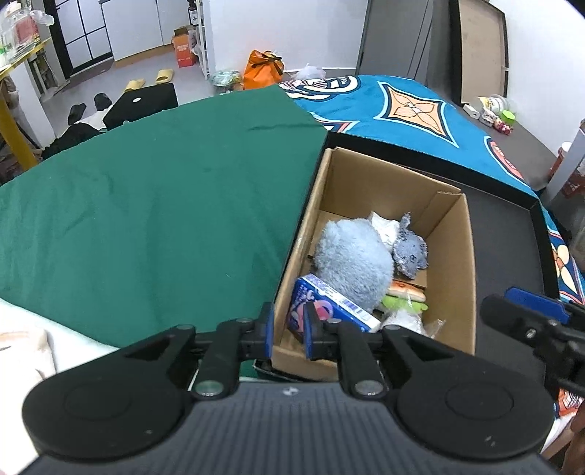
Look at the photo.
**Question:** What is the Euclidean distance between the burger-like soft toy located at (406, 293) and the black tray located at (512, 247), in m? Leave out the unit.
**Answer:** 0.263

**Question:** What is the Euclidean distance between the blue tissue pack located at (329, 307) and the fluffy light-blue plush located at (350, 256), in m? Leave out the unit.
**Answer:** 0.044

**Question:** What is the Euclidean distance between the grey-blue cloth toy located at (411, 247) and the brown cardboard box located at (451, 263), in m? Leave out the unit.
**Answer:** 0.050

